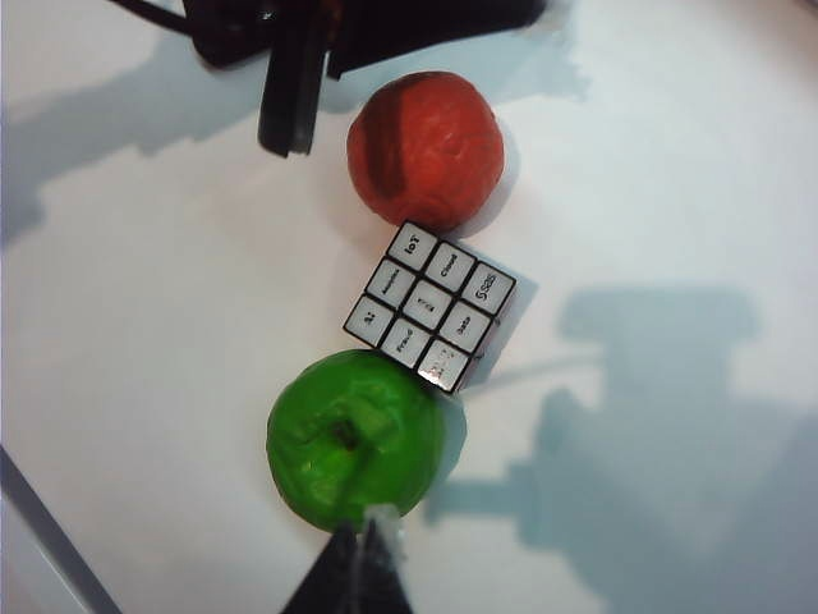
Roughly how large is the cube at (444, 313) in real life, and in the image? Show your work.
Physical size ≈ 5.8 cm
Endpoints: (374, 273), (489, 340)
Apparent size = √((489 - 374)² + (340 - 273)²) = 133 px
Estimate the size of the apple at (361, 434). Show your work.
Physical size ≈ 7.7 cm
Endpoints: (289, 507), (418, 379)
Apparent size = √((418 - 289)² + (507 - 379)²) = 182 px
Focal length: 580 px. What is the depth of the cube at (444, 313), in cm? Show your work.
Distance = focal length × physical size / apparent size = 580 × 5.8 / 133 = 25.3 cm
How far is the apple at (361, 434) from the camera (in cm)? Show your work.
Distance = focal length × physical size / apparent size = 580 × 7.7 / 182 = 24.5 cm
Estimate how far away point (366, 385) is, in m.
0.25
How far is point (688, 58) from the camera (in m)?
0.30
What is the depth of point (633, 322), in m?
0.29
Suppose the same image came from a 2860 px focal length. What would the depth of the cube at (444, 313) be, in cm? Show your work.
Distance = focal length × physical size / apparent size = 2860 × 5.8 / 133 = 124.7 cm
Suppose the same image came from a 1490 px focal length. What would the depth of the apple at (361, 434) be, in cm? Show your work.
Distance = focal length × physical size / apparent size = 1490 × 7.7 / 182 = 63.0 cm
